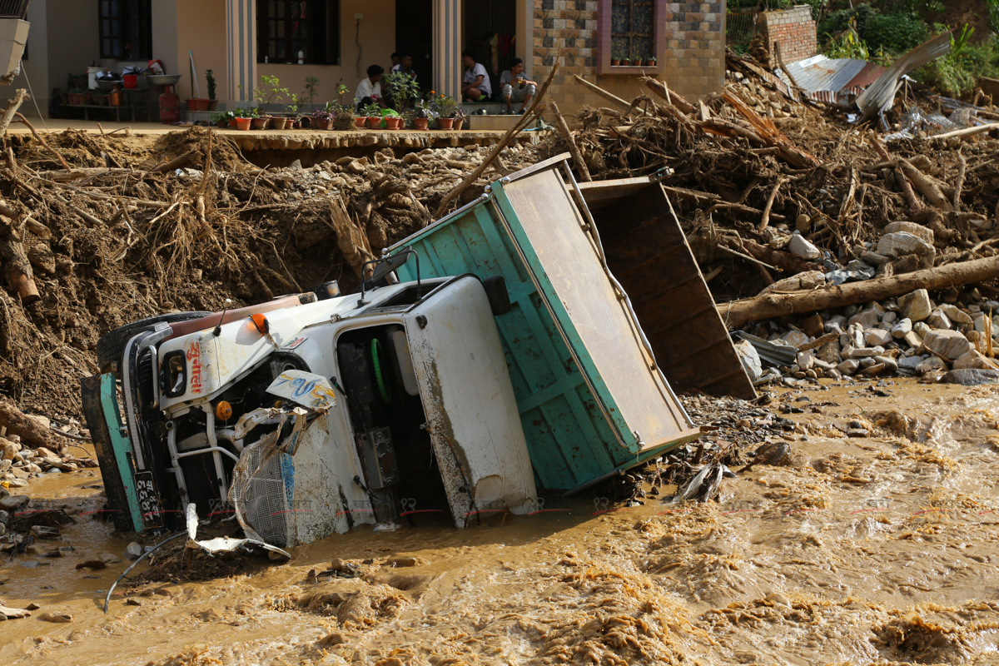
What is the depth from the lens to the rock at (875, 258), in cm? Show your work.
Opposite edges: (862, 250), (890, 261)
True span parallel to the image plane ≈ 37.2 cm
Span in the image = √((890 - 862)² + (261 - 250)²) = 30 px
Focal length ≈ 850 px
Distance from the camera = focal length · true span / span in the image = 850 · 37.2 / 30 = 1054.0 cm
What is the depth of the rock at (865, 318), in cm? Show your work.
Opposite edges: (848, 323), (876, 311)
True span parallel to the image plane ≈ 35.3 cm
Span in the image = √((876 - 848)² + (323 - 311)²) = 30 px
Distance from the camera = focal length · true span / span in the image = 850 · 35.3 / 30 = 1000.2 cm
